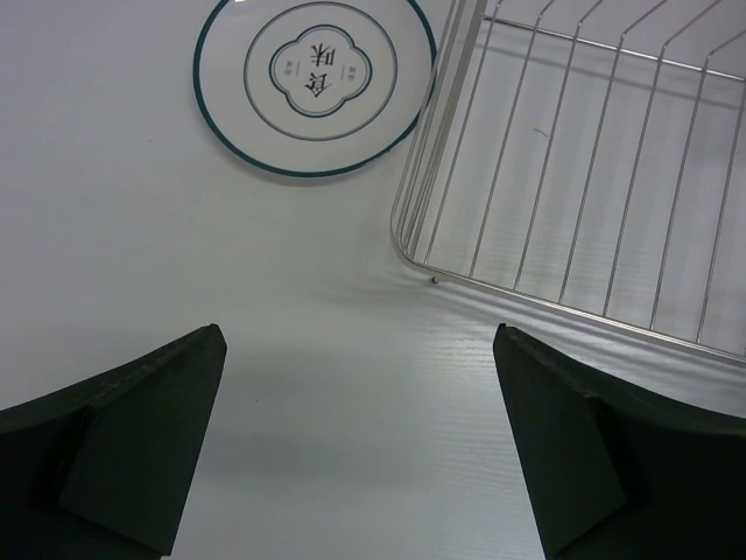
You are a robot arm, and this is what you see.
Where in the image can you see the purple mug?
purple mug not found

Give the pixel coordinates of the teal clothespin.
no teal clothespin visible

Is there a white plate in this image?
yes

